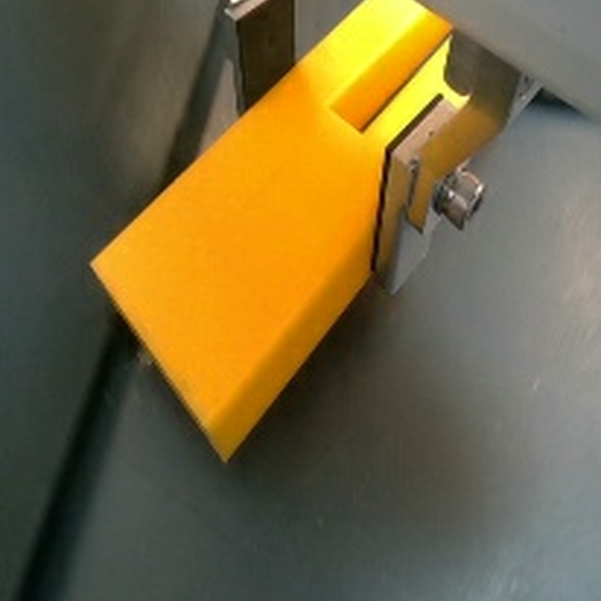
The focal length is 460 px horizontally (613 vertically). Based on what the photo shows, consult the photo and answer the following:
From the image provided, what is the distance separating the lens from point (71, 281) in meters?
0.133

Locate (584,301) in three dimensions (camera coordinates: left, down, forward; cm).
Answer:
(-9.7, 0.0, 15.3)

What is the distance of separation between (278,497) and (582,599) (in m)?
0.080

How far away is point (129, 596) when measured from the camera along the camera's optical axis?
0.117m

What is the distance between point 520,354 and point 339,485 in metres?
0.067

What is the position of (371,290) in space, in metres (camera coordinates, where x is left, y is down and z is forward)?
(-0.024, -0.003, 0.155)

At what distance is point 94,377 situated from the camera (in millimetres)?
133

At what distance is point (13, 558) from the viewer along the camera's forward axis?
4.29 inches

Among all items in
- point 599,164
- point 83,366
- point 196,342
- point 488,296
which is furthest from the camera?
point 599,164

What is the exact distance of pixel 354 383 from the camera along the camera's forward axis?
141mm

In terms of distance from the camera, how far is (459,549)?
4.74 inches

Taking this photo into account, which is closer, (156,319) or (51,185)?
(156,319)

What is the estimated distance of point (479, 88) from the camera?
9.1 cm

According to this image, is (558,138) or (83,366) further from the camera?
(558,138)

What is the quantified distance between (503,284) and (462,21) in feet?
0.360

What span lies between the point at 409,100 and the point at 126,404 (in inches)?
4.36

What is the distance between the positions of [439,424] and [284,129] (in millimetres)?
80

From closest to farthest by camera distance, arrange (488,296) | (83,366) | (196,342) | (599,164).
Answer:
1. (196,342)
2. (83,366)
3. (488,296)
4. (599,164)

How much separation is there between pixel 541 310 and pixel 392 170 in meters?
0.081

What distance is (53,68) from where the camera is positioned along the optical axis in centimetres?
14.4

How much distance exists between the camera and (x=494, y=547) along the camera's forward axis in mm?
121

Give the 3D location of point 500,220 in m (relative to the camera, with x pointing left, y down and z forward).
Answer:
(-0.075, -0.023, 0.168)

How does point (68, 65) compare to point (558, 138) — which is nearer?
point (68, 65)
